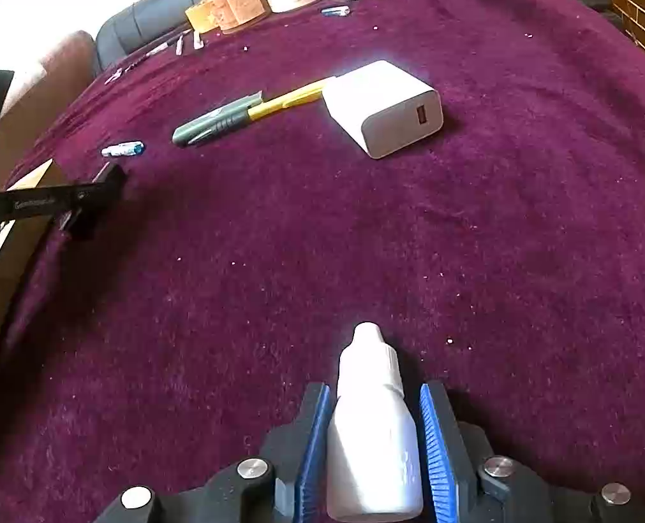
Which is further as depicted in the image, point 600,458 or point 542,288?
point 542,288

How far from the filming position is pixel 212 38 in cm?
50.3

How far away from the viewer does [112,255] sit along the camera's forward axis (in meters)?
0.236

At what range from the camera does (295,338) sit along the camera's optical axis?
148 mm

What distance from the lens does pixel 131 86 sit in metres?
0.509

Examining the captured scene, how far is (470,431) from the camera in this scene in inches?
3.38

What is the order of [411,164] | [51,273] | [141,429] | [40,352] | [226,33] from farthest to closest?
[226,33], [51,273], [40,352], [411,164], [141,429]

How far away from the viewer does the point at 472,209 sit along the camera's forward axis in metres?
0.156

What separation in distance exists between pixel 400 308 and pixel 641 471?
102 millimetres

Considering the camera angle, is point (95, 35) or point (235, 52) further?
point (95, 35)

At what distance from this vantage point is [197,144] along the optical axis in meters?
0.280

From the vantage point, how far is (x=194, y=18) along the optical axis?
0.555m

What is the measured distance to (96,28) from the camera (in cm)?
149.6

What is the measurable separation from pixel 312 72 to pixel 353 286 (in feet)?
0.705

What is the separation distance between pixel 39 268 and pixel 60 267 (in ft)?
0.145

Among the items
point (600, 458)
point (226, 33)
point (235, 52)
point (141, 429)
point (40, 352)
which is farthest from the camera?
point (226, 33)

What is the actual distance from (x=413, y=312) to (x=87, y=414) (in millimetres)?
168

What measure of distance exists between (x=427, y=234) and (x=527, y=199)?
4.7 cm

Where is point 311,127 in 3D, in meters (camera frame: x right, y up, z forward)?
(-0.008, 0.084, 0.237)

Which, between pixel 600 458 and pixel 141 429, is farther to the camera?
pixel 141 429

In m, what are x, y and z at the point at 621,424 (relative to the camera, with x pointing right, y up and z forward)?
(0.090, -0.049, 0.086)

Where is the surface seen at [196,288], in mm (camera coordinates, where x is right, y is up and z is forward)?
(-62, -13, 185)

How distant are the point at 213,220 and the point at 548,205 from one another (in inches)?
6.66
